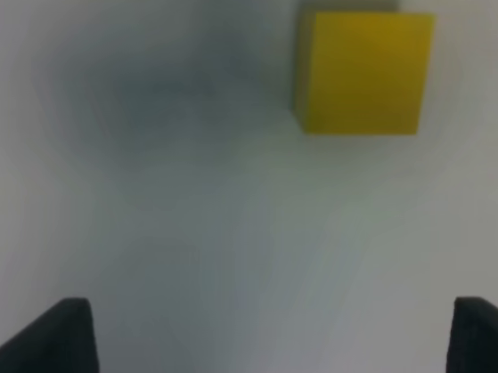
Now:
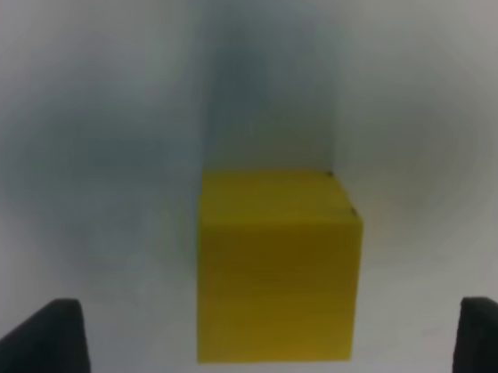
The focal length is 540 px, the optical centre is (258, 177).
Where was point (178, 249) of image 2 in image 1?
[272, 63]
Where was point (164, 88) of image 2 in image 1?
out of view
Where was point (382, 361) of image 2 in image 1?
[426, 166]
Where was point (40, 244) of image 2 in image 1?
[168, 55]
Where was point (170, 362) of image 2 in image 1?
[260, 163]
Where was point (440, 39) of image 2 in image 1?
out of view
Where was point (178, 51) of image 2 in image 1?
out of view
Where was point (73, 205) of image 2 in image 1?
[195, 22]
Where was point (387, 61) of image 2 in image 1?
out of view
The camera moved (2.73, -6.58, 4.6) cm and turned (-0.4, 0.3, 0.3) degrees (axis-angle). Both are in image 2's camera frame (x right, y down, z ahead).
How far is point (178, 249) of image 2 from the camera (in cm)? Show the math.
In image 1: (272, 63)
Lens distortion: small
Corrected for the turn = (272, 63) rotated by (0.4, -0.3, -0.3) degrees = (269, 59)
Parallax in y = 59 - 249 = -190 px
Pixels from centre = 59 - 177 = -118 px
Depth = (focal length · move down - pixels from centre · move ahead) / parallax = (540 · (-6.58) - (-118) · 4.6) / (-190) = (-3553.2 - (-542.8)) / (-190) = -3010.4 / (-190) = 15.8 cm
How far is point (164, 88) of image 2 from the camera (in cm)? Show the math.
In image 1: out of view, so can't triangulate
Depth by eye ≈ 14.3 cm
